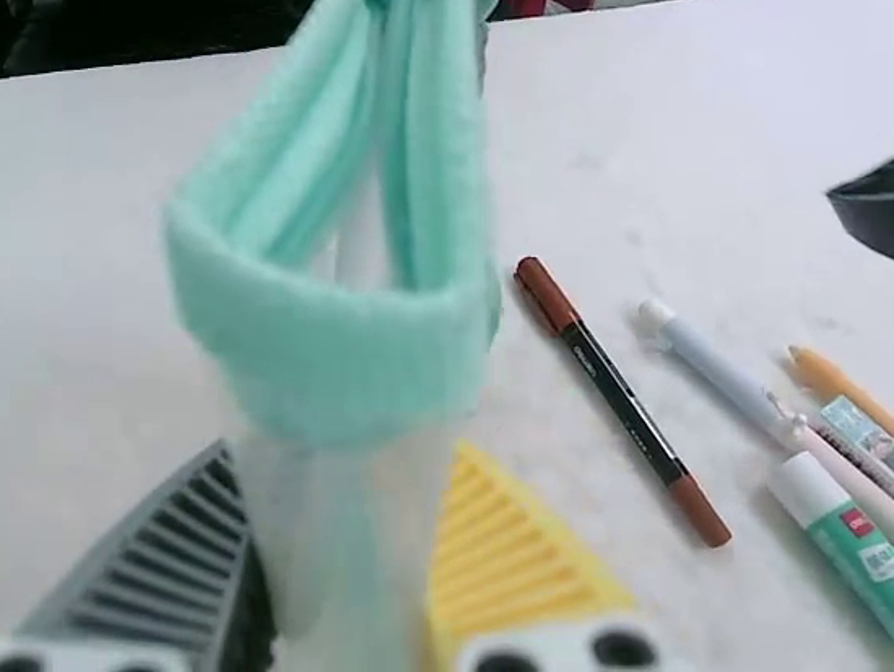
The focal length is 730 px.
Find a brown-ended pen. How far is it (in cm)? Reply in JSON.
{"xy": [533, 280], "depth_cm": 33.1}
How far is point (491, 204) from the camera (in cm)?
37.0
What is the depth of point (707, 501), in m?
0.269
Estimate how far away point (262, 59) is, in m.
0.437
